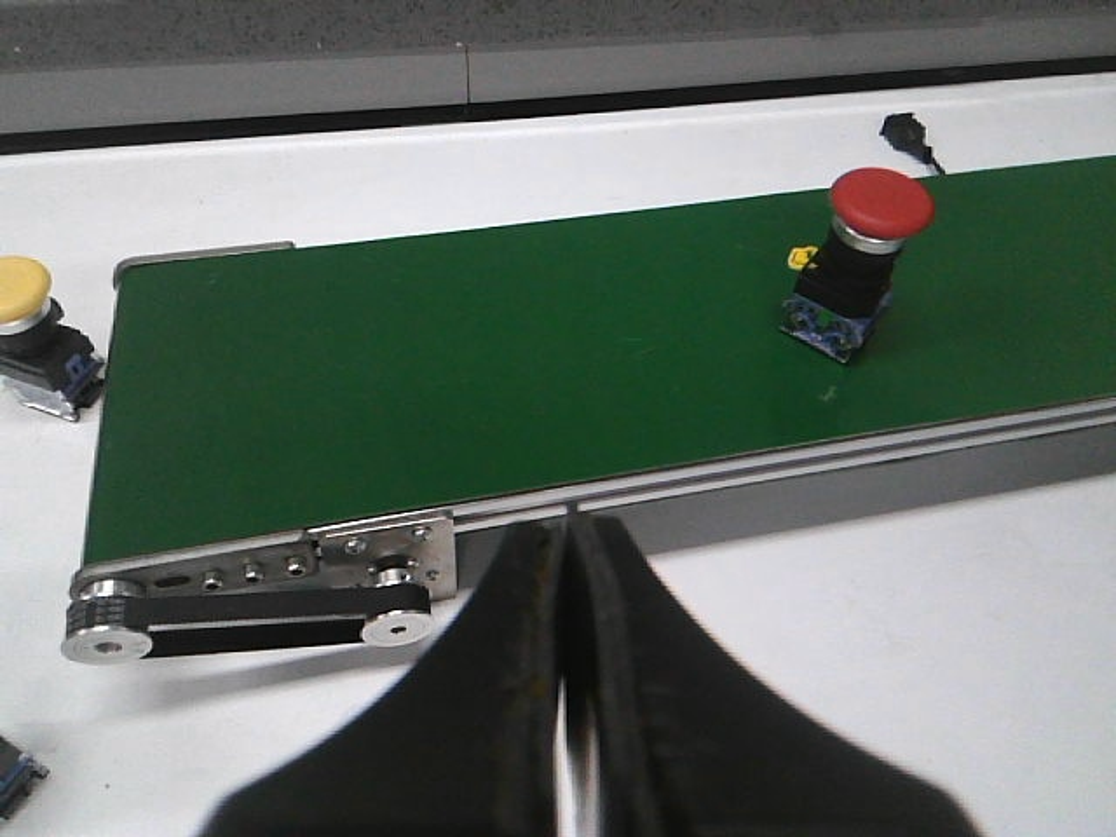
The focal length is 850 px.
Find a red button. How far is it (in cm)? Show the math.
Position in the image: (881, 201)
Edges: (832, 203), (932, 203)
Apparent size = 932 − 832 = 100 px
True size ≈ 3.6 cm
Depth = focal length × true size / apparent size = 850 × 3.6 / 100 = 30.6 cm
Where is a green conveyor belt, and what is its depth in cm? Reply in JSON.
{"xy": [319, 384], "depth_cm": 35.2}
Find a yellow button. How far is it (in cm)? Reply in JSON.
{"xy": [25, 279], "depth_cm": 37.5}
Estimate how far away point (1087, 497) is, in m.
0.417
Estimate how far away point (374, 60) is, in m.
0.541
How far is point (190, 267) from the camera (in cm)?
39.0
